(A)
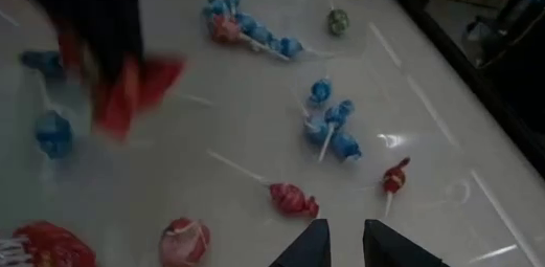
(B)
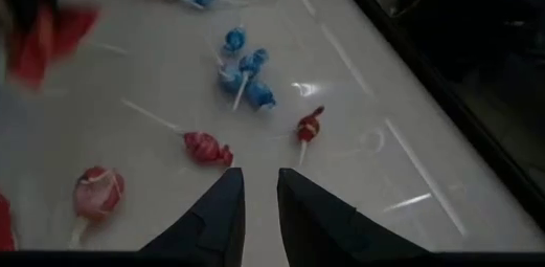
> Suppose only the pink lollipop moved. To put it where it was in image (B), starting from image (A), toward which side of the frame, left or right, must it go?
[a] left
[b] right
a
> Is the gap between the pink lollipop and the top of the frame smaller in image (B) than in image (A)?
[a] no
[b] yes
b
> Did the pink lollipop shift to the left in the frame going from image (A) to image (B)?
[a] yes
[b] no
a
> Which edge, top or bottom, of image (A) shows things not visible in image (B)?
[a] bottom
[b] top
b
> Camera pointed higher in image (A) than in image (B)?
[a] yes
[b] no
a
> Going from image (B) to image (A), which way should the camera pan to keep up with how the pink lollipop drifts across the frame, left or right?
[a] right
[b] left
a
